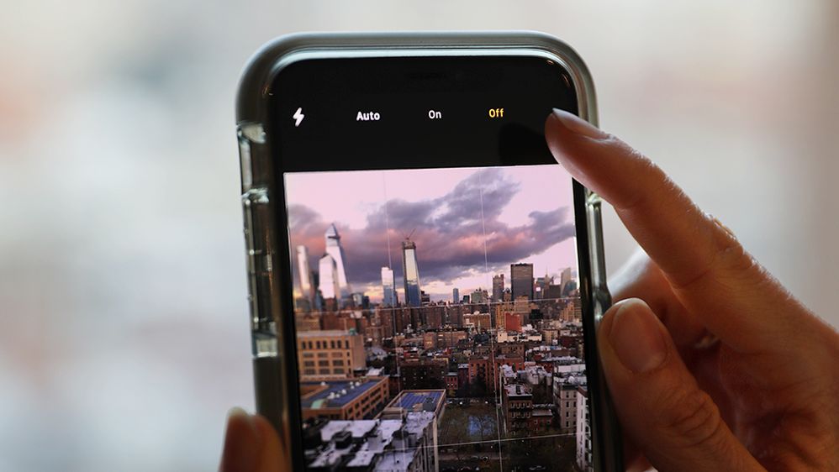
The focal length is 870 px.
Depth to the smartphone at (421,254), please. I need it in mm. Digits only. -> 184
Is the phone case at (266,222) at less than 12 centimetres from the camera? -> nope
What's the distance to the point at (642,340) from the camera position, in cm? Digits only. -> 18.6
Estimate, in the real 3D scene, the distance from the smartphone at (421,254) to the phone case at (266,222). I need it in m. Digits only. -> 0.033
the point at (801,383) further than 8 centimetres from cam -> yep
